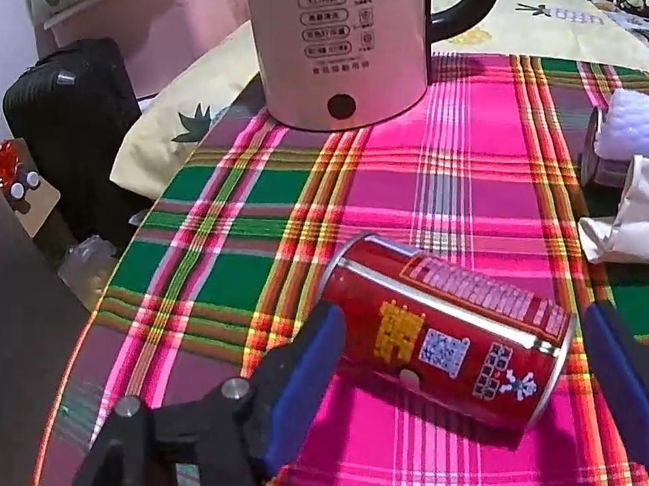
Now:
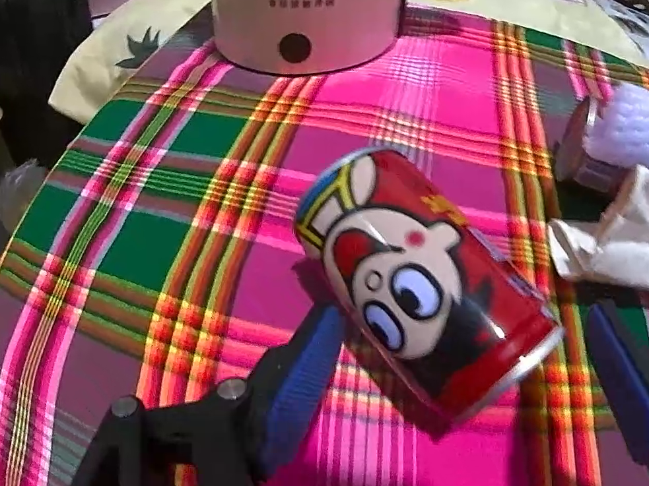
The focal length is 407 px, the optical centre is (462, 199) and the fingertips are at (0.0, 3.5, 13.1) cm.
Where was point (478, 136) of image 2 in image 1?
[510, 159]
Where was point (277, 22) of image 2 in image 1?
[323, 87]
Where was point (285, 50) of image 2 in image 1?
[333, 109]
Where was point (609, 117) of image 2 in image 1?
[609, 121]
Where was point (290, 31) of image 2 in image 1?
[335, 93]
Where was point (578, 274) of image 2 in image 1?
[602, 256]
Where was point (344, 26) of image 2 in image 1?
[381, 82]
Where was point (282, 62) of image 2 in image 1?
[332, 120]
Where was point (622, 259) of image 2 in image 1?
[639, 238]
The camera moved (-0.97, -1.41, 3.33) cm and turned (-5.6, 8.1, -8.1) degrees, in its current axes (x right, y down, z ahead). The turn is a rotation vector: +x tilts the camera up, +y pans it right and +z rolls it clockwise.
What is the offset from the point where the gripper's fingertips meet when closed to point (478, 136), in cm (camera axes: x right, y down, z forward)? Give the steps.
Match in image 1: (510, 159)
Lens distortion: small
Without the rotation = (510, 159) rotated by (5.6, -8.1, 8.1) degrees = (461, 122)
Shift in x = 461 − 478 = -17 px
Pixels from centre = 461 − 462 = -1 px
Depth = (focal length × move right − pixels from centre × move ahead) / shift = (407 × (-0.97) − (-1) × 3.33) / (-17) = (-394.79 − (-3.33)) / (-17) = -391.46 / (-17) = 23.0 cm
Right of the camera = (x − centre x) × depth / focal length = (478 − 462) × 23.0 / 407 = 0.9 cm
Down from the camera = (y − centre y) × depth / focal length = (136 − 199) × 23.0 / 407 = -3.6 cm
From the fingertips = (right, down, depth) − fingertips = (0.9, -3.6, 23.0) − (0.0, 3.5, 13.1) = (0.9, -7.1, 9.9) cm
Would closing now pinch that exact spot? no
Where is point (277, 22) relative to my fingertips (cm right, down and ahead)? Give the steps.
Match in image 1: (323, 87)
Lens distortion: too large to triangulate
Estimated depth ≈ 19.9 cm
Right of the camera ≈ -10.5 cm
Down from the camera ≈ -10.1 cm
From the fingertips = (right, down, depth) − fingertips = (-10.5, -10.1, 19.9) − (0.0, 3.5, 13.1) = (-10.5, -13.6, 6.8) cm
Would closing now pinch that exact spot? no
